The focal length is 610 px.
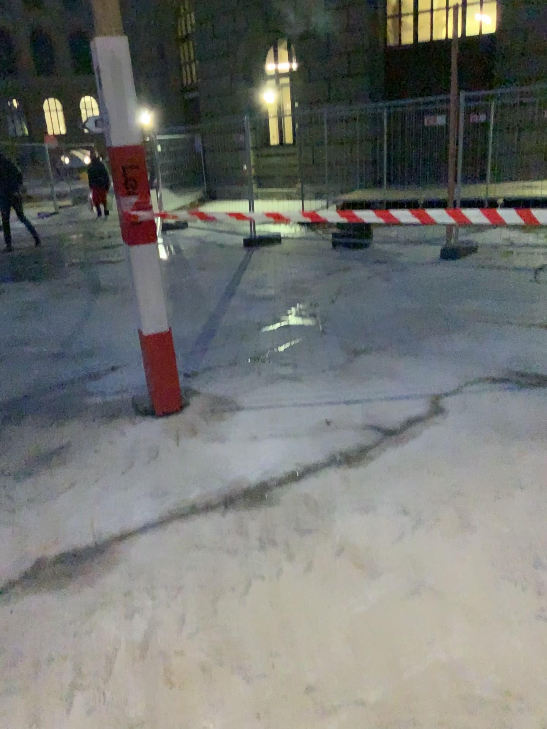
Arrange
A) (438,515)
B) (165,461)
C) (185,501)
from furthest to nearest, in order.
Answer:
(165,461) > (185,501) > (438,515)

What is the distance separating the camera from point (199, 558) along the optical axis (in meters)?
2.34

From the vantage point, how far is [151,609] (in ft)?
6.80

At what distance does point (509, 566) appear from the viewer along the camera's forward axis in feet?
7.19

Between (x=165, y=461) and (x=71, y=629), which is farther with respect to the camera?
(x=165, y=461)

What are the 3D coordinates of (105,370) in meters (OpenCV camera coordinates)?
(-1.20, 0.10, 4.35)

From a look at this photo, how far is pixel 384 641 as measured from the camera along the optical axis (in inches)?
74.6

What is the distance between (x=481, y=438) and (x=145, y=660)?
6.61ft

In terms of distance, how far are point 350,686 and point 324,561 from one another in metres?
0.57

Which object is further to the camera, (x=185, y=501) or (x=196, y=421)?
(x=196, y=421)

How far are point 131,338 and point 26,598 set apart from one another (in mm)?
2996

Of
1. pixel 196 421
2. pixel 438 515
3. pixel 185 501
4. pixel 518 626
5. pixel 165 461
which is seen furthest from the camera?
pixel 196 421

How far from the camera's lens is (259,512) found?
8.55ft

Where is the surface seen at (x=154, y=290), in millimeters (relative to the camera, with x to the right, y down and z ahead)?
(-665, -371, 3400)

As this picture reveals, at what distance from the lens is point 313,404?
12.1 ft

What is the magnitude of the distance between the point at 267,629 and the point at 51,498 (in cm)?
132

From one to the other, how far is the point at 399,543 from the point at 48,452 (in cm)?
190

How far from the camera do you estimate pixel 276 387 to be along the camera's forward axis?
3.97 m

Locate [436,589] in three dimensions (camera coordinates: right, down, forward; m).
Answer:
(0.57, 0.81, 2.11)

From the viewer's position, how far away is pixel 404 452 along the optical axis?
3.05 m

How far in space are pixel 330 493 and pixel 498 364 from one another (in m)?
2.00

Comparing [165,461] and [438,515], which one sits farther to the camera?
[165,461]

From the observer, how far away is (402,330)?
500 centimetres
